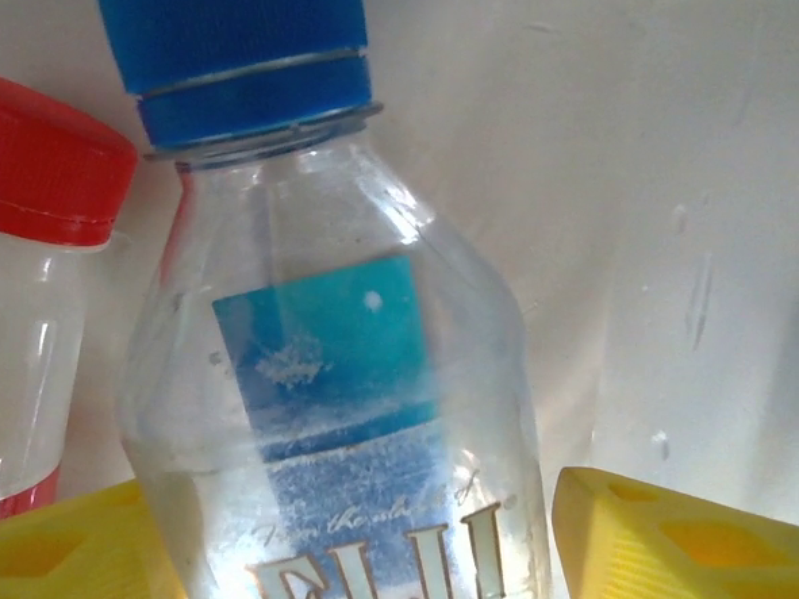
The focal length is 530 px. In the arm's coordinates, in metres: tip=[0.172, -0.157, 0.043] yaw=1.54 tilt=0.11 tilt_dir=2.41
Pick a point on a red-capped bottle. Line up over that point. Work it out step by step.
Red-capped bottle: pixel (15, 313)
Where the gripper would land: (366, 406)
Error right in the picture ≈ -0.052 m
Error up in the picture ≈ 0.037 m
Picture right, in the arm's axes = (cos(yaw), sin(yaw)) = (cos(1.54), sin(1.54)) = (0.031, 1.000)
Picture up, in the arm's axes = (-sin(yaw), cos(yaw)) = (-1.000, 0.031)
Move = error right × picture right + error up × picture up = -0.052 × (0.031, 1.000) + 0.037 × (-1.000, 0.031) = (-0.039, -0.051) m
Goal = tip + move = (0.172, -0.157) + (-0.039, -0.051) = (0.133, -0.208) m
Distance to move = √((-0.039)² + (-0.051)²) = 0.064 m
Lined up before the move (within 0.02 m)? 0.064 ≥ 0.02, so no
